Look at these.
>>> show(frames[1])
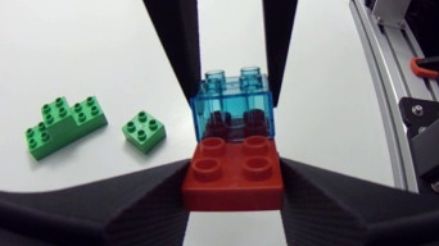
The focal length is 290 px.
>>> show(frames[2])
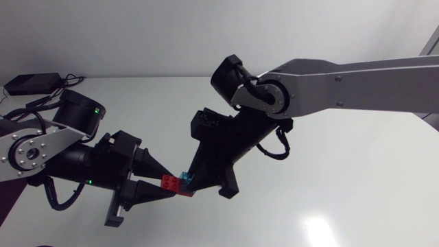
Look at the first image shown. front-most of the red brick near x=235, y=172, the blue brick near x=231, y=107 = the red brick
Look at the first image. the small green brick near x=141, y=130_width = 3.7 cm
